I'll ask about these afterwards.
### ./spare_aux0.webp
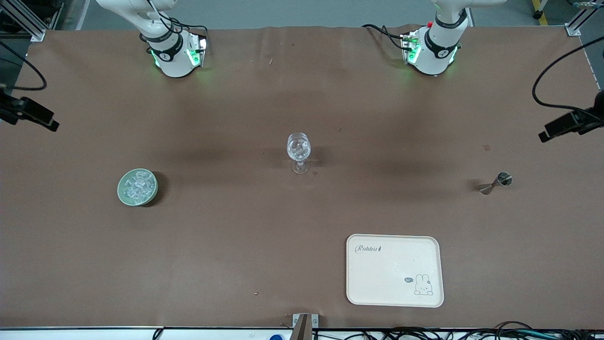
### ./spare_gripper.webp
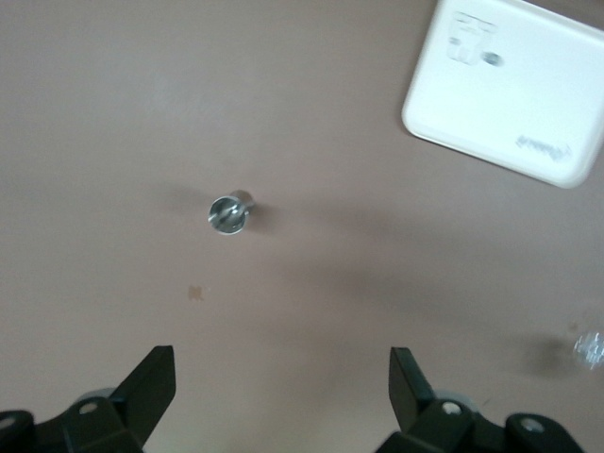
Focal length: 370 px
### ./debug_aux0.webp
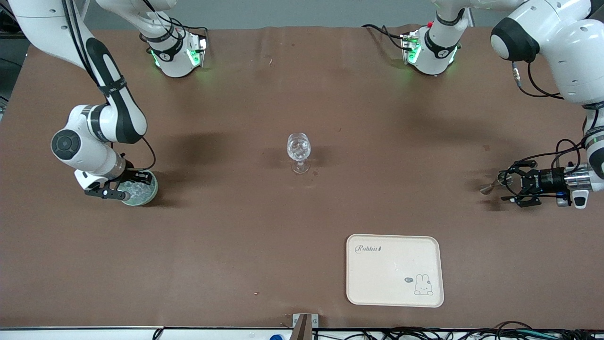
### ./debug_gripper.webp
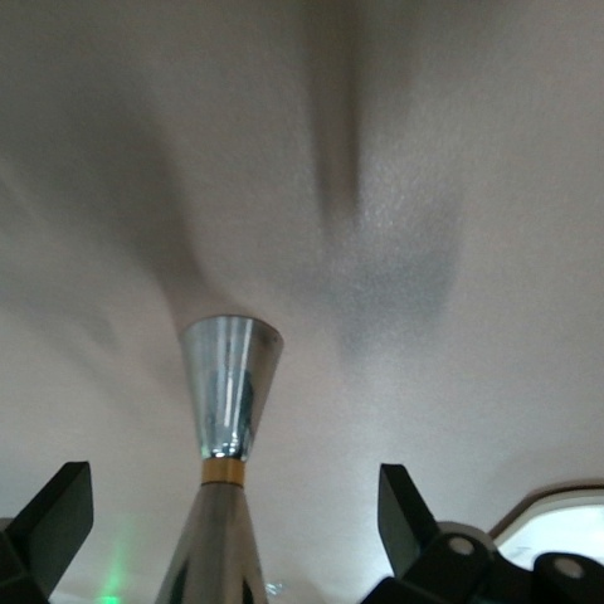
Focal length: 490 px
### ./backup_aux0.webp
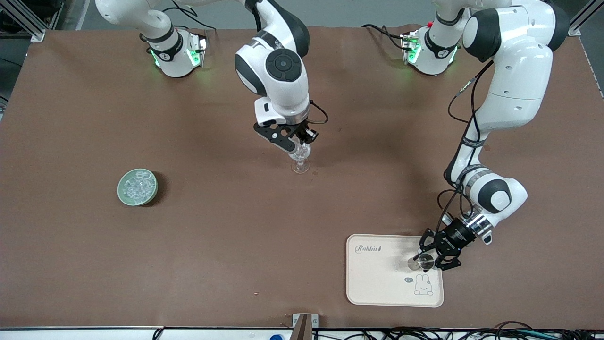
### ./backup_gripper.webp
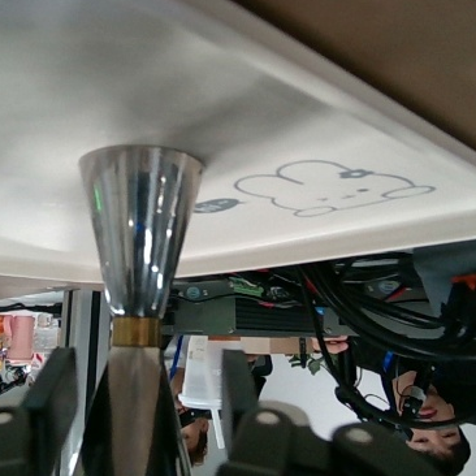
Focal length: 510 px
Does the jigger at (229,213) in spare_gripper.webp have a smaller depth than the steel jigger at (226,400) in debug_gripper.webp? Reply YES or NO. NO.
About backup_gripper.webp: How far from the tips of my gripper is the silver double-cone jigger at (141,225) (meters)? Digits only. 0.058
